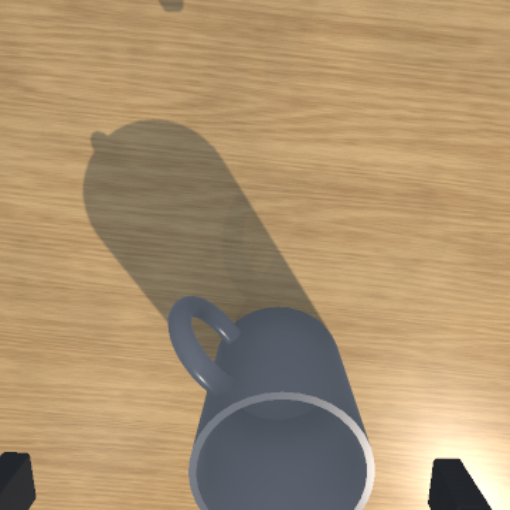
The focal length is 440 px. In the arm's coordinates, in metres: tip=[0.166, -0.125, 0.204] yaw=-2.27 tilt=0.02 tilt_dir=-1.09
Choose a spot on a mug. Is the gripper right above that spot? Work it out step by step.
Mug: at (272, 434)
Spot straight below the gripper: (251, 306)
Offset right in the image ≈ 0.013 m
Offset up in the image ≈ -0.069 m
Image right, in the arm's axes = (cos(yaw), sin(yaw)) = (cos(-2.27), sin(-2.27)) = (-0.644, -0.765)
Image up, in the arm's axes = (-sin(yaw), cos(yaw)) = (0.765, -0.644)
Move = offset right × image right + offset up × image up = 0.013 × (-0.644, -0.765) + (-0.069) × (0.765, -0.644) = (-0.061, 0.034) m
Goal = tip + move = (0.166, -0.125) + (-0.061, 0.034) = (0.105, -0.091) m
Distance to move = √((-0.061)² + 0.034²) = 0.070 m
Lined up (within 0.02 m)? 0.070 ≥ 0.02, so no
